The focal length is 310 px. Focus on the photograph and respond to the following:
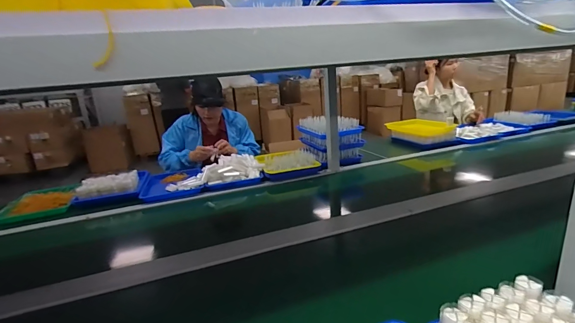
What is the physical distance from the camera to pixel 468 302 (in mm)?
474

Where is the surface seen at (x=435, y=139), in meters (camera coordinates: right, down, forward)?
(0.754, -0.111, 1.593)

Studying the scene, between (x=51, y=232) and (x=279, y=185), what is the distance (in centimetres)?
80.2

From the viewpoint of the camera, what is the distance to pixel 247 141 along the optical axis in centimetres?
171.3

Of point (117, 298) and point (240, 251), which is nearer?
point (117, 298)

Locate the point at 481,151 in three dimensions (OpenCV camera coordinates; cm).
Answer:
(102.4, -5.3, 164.7)

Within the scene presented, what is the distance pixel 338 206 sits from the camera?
1.389m

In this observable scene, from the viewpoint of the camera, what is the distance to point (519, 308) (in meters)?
0.454

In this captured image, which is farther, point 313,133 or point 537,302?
point 313,133

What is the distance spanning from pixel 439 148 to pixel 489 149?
27.2 centimetres

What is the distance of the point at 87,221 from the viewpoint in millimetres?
1062

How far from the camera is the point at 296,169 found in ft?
4.326

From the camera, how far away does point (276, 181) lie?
4.335ft

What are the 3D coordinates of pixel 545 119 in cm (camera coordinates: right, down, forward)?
(150.8, -24.5, 182.4)

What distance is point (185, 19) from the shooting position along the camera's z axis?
0.357 metres

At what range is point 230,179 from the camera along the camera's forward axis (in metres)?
1.252

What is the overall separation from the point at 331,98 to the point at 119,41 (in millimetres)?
1062

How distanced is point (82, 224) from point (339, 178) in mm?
981

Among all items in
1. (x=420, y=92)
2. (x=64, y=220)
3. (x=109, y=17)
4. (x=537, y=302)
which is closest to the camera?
(x=109, y=17)

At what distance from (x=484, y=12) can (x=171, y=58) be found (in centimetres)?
38.0

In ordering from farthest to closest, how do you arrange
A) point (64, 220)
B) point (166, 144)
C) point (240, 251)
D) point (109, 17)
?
point (166, 144), point (64, 220), point (240, 251), point (109, 17)

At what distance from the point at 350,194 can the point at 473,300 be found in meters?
0.931
